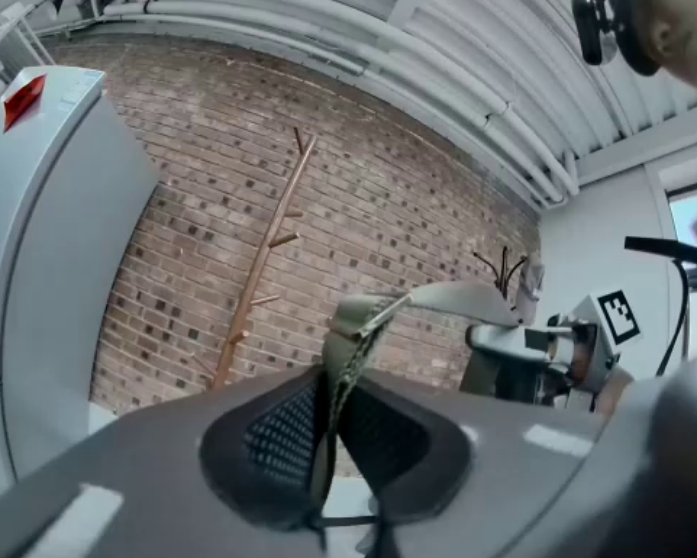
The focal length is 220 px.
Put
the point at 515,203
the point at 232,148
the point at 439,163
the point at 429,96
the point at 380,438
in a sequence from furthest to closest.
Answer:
the point at 515,203 > the point at 439,163 > the point at 429,96 > the point at 232,148 > the point at 380,438

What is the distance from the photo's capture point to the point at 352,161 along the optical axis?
3.440 feet

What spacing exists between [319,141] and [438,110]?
81.6 centimetres

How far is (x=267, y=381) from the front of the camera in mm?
83

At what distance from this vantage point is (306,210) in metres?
0.953

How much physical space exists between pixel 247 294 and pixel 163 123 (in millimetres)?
1059

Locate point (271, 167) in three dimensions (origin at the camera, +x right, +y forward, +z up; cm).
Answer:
(-35.6, 90.5, 52.3)

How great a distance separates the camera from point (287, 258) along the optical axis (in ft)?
2.999

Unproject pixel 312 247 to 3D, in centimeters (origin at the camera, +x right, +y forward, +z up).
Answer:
(-16.1, 95.3, 14.2)

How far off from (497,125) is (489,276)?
3.229 ft

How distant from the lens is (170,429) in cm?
4.1

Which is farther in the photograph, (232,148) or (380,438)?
(232,148)

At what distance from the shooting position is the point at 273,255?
2.932 feet

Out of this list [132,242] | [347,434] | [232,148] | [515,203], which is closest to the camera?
[347,434]

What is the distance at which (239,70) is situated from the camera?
85.0 centimetres

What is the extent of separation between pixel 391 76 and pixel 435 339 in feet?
5.016

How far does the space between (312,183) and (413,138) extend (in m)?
0.773

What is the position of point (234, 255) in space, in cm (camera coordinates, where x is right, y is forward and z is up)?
(-47.9, 83.8, 9.3)

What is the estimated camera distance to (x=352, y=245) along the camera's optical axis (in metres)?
1.020

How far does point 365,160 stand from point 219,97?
0.875 metres

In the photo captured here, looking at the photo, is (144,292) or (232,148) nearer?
(144,292)

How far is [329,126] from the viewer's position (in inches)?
40.02

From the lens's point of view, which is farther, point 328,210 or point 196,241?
point 328,210
